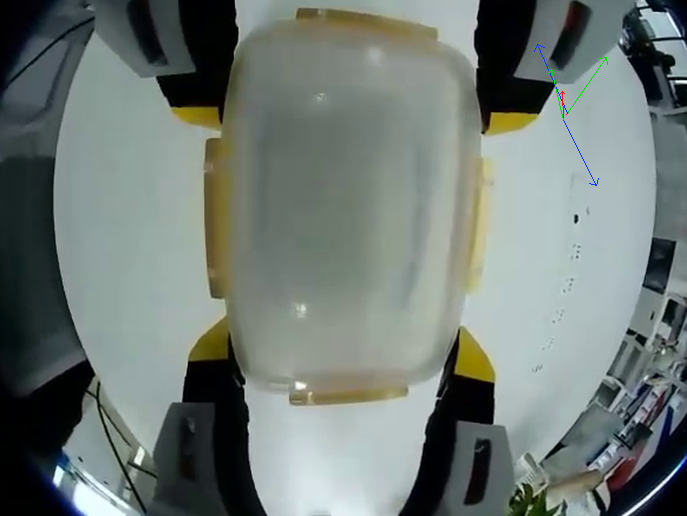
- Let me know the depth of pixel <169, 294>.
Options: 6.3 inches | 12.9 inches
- 6.3 inches
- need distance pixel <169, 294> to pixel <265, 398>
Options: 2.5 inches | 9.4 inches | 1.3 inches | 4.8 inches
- 4.8 inches
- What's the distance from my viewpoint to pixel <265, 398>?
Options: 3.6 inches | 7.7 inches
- 7.7 inches
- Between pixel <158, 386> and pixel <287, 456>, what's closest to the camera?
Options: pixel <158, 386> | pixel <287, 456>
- pixel <158, 386>
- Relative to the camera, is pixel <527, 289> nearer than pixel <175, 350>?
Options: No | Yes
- No
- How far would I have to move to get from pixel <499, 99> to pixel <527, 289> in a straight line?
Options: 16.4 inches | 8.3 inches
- 8.3 inches
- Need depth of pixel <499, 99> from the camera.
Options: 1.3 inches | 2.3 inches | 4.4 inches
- 2.3 inches
